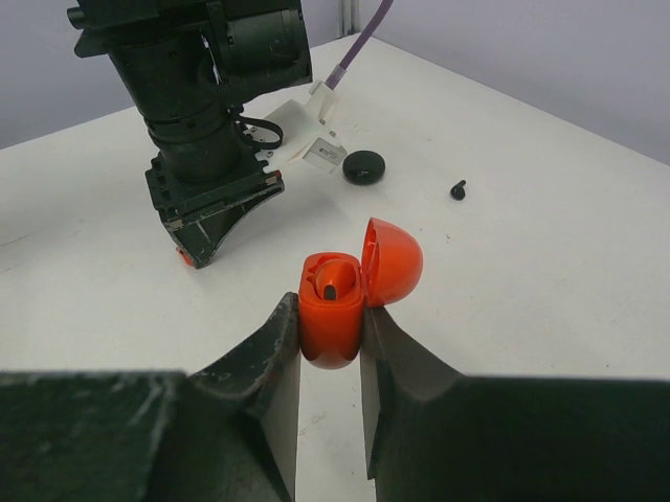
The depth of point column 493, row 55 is 619 mm.
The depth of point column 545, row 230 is 407 mm.
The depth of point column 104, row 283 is 376 mm.
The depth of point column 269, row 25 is 237 mm.
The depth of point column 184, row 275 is 380 mm.
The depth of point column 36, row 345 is 333 mm.
